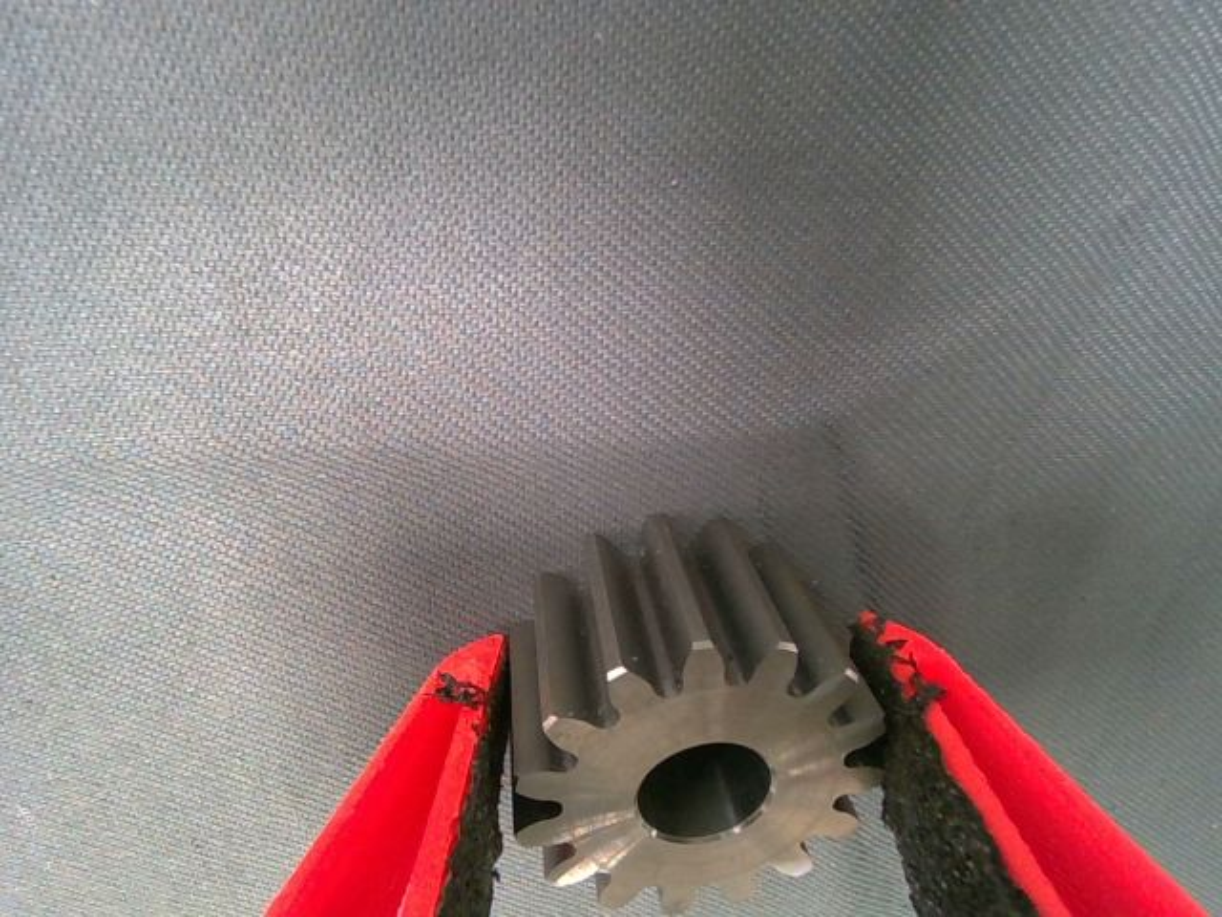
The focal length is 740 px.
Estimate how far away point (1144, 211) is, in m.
0.091
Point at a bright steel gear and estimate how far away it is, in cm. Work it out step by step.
Position in the image: (694, 707)
Endpoints: (513, 718), (878, 710)
Size in pixels = √((878 - 513)² + (718 - 710)²) = 365 px
Physical size ≈ 3.9 cm
Depth = focal length · physical size / size in pixels = 740 · 3.9 / 365 = 7.9 cm
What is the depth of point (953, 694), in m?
0.074
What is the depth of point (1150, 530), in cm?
10.8
